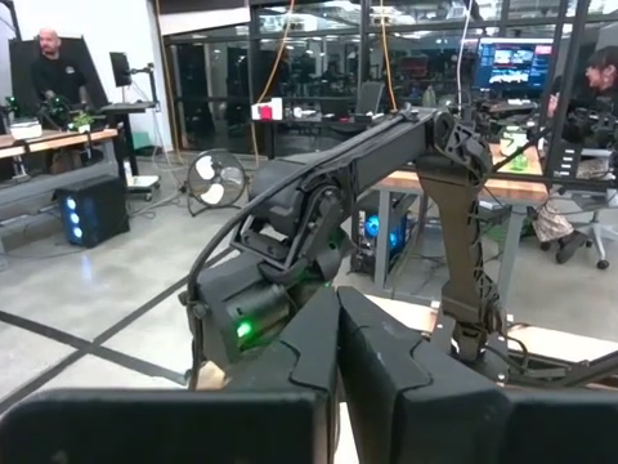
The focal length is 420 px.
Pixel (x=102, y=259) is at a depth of 3.1 meters.
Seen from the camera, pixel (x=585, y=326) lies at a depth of 2.2 meters.
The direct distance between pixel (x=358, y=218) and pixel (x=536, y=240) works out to 1.5 meters.
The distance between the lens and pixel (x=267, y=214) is 0.4 meters.
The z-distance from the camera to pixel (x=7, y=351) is 2.1 meters.
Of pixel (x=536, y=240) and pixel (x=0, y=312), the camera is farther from pixel (x=536, y=240).
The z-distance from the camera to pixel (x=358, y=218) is 2.7 meters.
